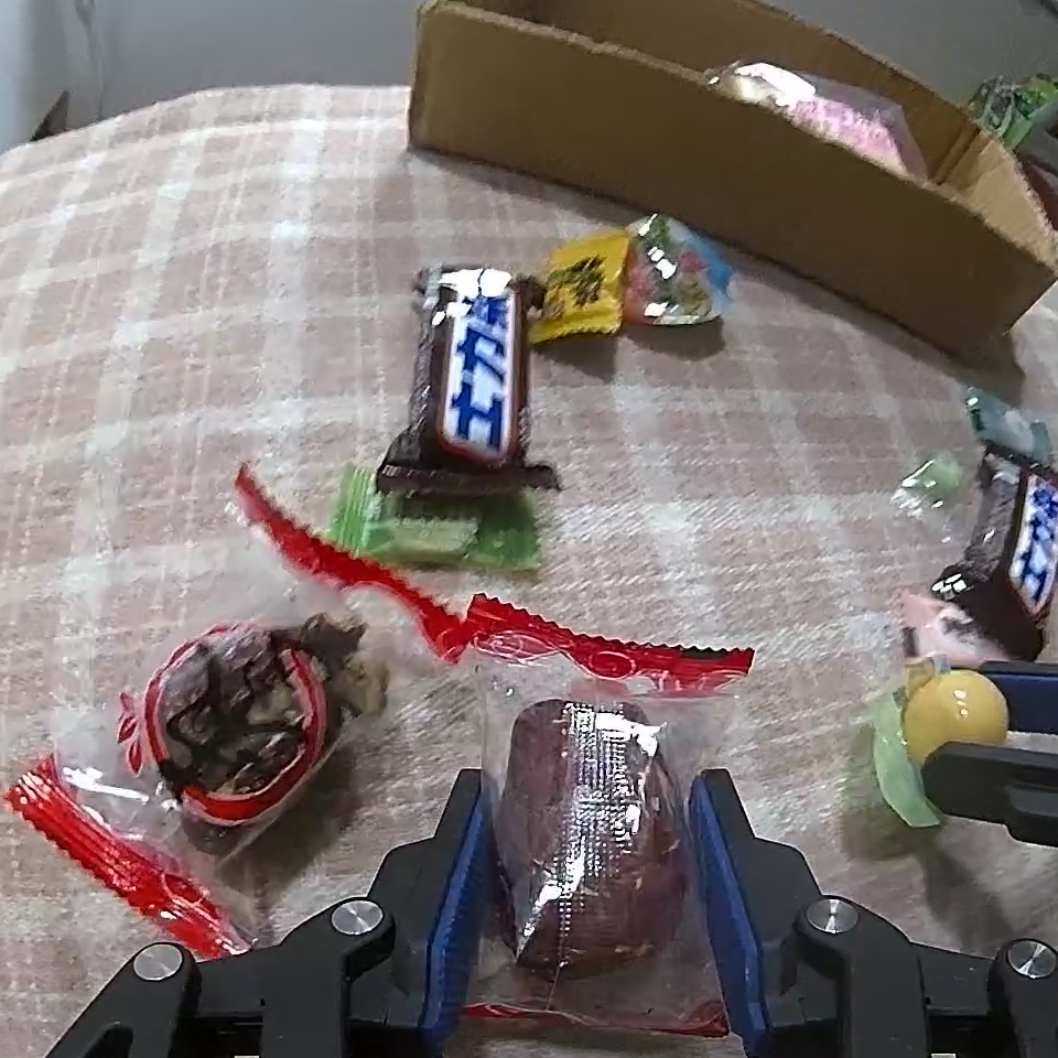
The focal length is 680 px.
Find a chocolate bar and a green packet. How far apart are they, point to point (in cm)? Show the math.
Chocolate bar: at (463, 440), depth ≈ 14.6 cm
Green packet: at (377, 525), depth ≈ 14.6 cm
Gap in the image plane ≈ 2.7 cm
Depth gap = 14.6 − 14.6 = 0.0 cm
Distance = √(gap in the image plane² + depth gap²) = √(2.7² + 0.0²) = 2.7 cm
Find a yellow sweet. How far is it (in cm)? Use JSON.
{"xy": [959, 704], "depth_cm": 13.7}
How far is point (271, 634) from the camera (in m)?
0.107
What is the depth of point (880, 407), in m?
0.216
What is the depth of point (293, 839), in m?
0.120
